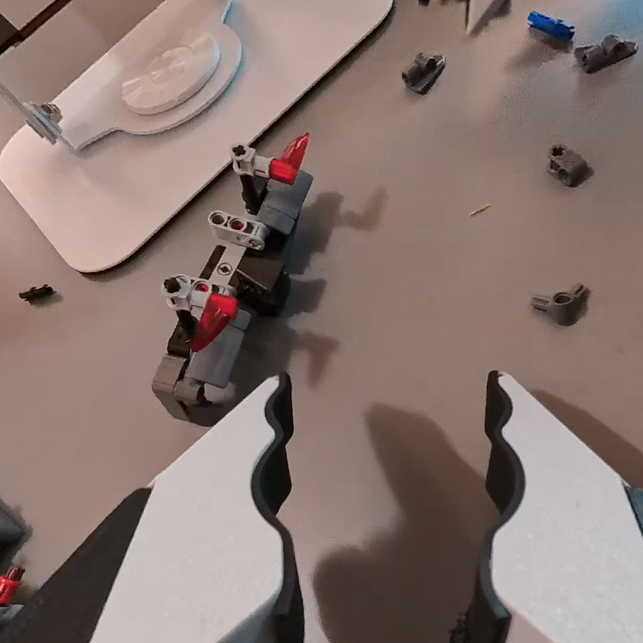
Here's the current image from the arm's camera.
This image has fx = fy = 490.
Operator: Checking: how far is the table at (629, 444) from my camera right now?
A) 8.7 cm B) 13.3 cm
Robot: B
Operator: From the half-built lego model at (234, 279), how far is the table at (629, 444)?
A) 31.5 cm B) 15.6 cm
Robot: B
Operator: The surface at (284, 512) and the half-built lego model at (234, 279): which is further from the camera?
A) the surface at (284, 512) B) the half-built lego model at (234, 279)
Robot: B
